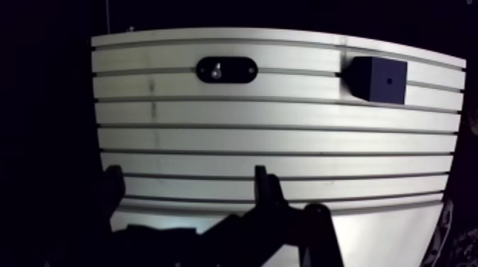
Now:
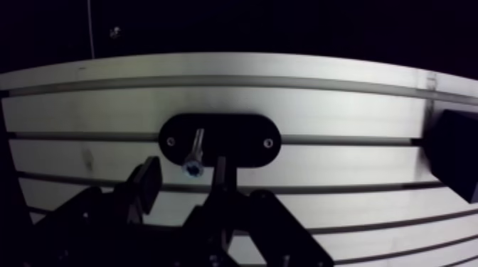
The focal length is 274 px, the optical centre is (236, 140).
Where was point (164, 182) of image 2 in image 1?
[196, 95]
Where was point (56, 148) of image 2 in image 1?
[130, 79]
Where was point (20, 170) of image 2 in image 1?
[97, 97]
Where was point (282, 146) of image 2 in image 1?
[258, 73]
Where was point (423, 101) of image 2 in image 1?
[338, 51]
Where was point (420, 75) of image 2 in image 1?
[335, 37]
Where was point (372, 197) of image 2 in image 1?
[314, 107]
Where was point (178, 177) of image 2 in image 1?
[207, 91]
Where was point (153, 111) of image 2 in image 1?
[193, 55]
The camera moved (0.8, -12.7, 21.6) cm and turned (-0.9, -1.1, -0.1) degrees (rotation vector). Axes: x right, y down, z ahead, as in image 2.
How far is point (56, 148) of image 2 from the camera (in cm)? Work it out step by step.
In image 1: (130, 79)
Lens distortion: too large to triangulate
Depth by eye ≈ 24.5 cm
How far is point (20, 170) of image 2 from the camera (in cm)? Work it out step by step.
In image 1: (97, 97)
Lens distortion: too large to triangulate
Depth by eye ≈ 25.5 cm
